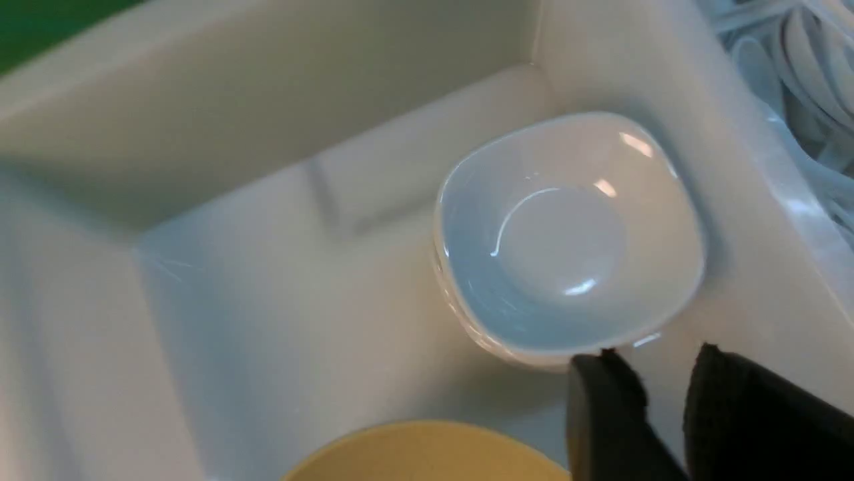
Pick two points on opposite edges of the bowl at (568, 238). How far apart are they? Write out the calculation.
Actual span ≈ 13.6 cm
Edge pixels: (442, 289), (685, 191)
Span in the image = √((685 - 442)² + (289 - 191)²) = 262 px
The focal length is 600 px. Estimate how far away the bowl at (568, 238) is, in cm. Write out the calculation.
Depth = focal length × actual span / span in the image = 600 × 13.6 / 262 = 31.1 cm
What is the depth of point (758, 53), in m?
0.377
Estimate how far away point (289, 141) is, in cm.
44.4
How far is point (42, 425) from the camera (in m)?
0.317
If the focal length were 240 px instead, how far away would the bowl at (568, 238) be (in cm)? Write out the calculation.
Depth = focal length × actual span / span in the image = 240 × 13.6 / 262 = 12.5 cm
